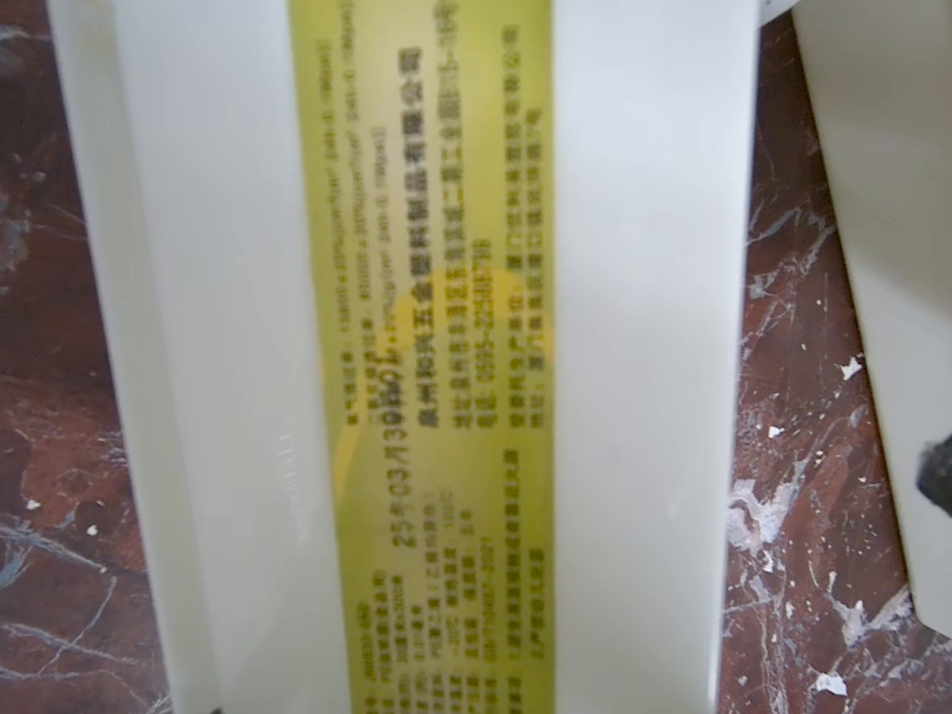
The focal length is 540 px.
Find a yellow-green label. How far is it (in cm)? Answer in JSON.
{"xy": [420, 24], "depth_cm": 6.2}
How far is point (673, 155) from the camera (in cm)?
6.1
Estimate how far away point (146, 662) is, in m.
0.166
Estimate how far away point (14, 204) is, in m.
0.136
